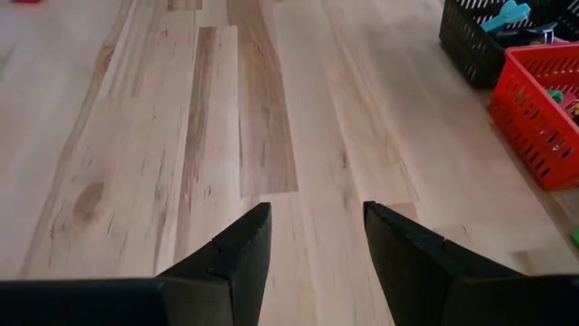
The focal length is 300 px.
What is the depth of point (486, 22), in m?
0.320
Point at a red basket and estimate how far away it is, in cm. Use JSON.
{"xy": [539, 129], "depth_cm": 21.3}
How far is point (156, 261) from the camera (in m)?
0.190
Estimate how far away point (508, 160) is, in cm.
23.9
